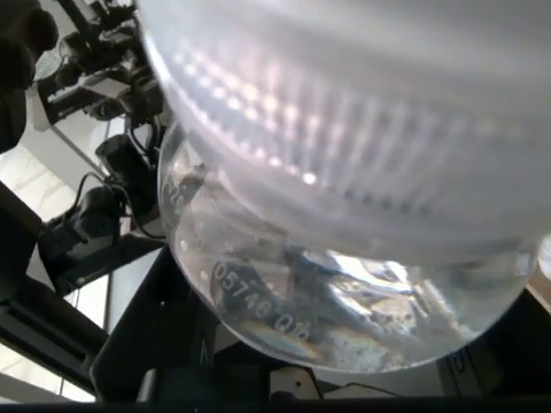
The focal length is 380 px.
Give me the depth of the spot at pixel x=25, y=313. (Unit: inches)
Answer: About 10.7 in.
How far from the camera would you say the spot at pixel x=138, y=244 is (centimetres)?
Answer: Close to 66.1 cm.
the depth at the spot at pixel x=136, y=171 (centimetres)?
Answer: About 59.5 cm from the camera.
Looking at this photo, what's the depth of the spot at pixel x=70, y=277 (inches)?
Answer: The camera is 26.1 in from the spot at pixel x=70, y=277.
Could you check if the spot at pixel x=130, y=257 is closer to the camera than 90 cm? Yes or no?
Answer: Yes
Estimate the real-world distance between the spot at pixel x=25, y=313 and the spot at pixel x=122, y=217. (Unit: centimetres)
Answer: They're about 37.5 cm apart.
